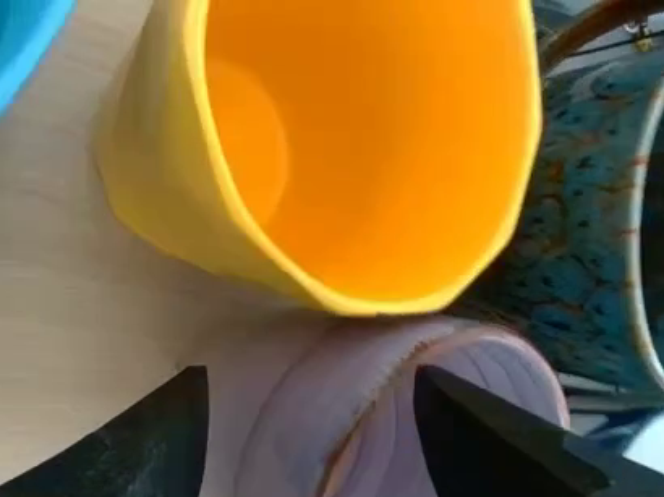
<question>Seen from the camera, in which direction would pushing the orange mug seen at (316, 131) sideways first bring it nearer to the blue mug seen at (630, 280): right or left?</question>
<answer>right</answer>
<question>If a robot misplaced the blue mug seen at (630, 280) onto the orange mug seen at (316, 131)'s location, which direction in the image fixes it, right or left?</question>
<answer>right</answer>
